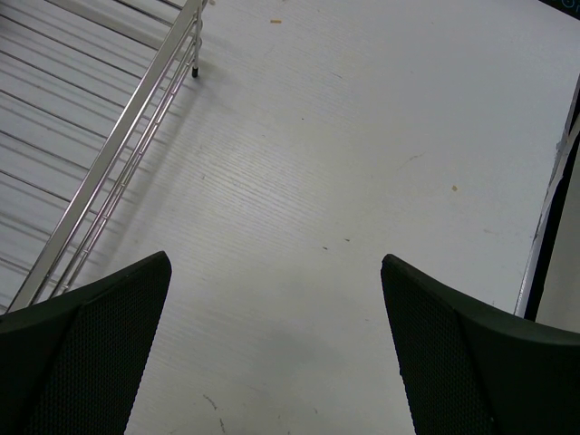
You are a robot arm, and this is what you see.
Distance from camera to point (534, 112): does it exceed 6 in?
yes
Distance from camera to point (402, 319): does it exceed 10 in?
no
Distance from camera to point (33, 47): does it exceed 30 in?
no
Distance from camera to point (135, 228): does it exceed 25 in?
no
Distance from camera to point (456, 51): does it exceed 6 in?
yes
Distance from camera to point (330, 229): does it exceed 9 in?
yes
